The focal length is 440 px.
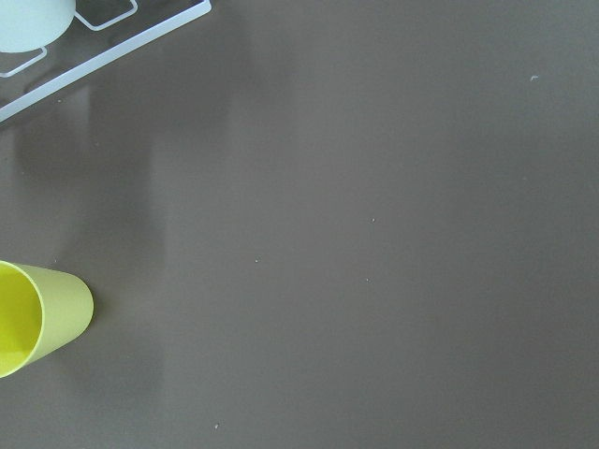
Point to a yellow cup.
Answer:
[37, 312]

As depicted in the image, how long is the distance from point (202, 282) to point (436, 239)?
191 millimetres

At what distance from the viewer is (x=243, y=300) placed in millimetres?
350

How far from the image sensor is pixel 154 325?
35.1 centimetres

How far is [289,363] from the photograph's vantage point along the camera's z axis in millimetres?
344

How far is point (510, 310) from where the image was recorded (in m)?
0.341

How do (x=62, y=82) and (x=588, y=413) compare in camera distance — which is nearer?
(x=588, y=413)

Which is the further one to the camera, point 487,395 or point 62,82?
point 62,82

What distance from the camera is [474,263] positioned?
346 mm

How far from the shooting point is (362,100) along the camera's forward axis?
36.1 cm

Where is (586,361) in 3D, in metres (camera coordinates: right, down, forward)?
(0.222, 0.104, 0.336)

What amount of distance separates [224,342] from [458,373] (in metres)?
0.185

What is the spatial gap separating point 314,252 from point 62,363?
22.3cm

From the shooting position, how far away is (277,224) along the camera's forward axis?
354 millimetres

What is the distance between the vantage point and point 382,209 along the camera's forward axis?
0.352 metres

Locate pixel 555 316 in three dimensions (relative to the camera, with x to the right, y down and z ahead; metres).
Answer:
(0.200, 0.070, 0.340)

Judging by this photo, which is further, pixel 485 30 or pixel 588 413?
pixel 485 30

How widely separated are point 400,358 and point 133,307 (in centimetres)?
21.7
